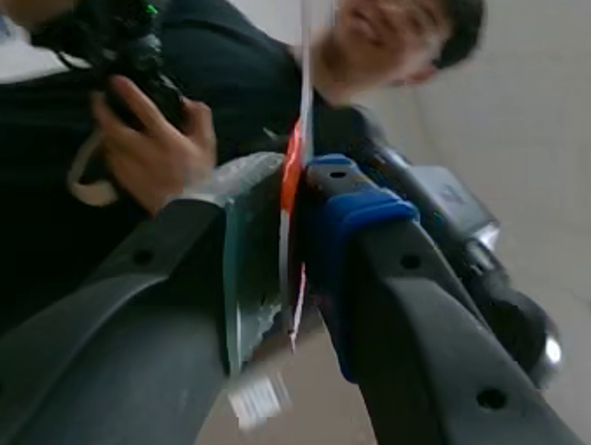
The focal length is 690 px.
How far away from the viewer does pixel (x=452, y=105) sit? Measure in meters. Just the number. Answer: 2.348
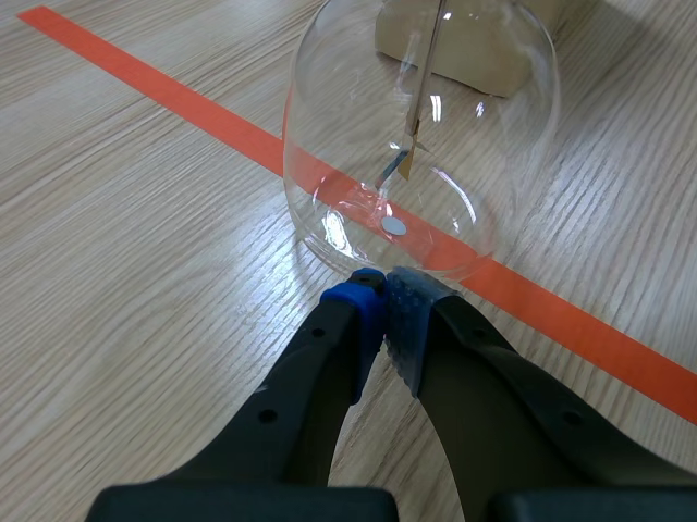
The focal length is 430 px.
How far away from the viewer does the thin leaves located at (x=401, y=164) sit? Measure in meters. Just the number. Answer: 0.210
